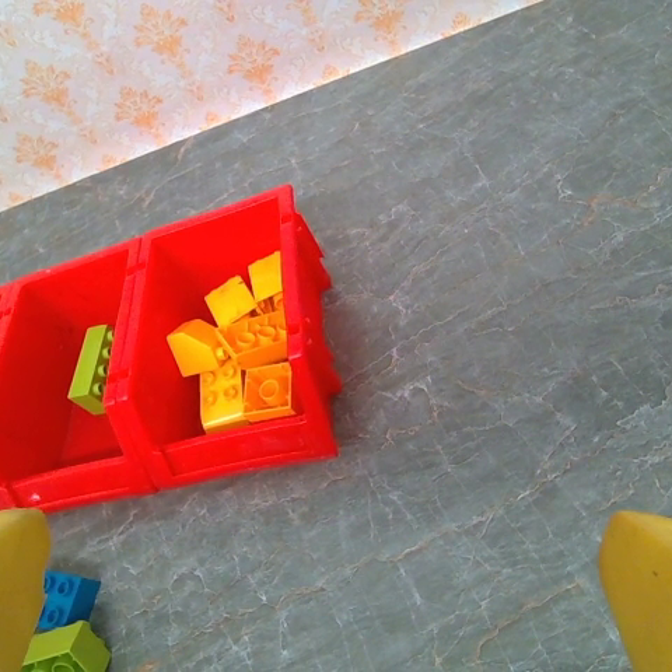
How far away is the blue brick at (72, 594) from the hand's fingertips? Answer in centimetres. Round it. Digits only.
32
How far away is the lime green brick at (72, 647) from the hand's fingertips? Answer in centimetres. Round it. Digits only.
29
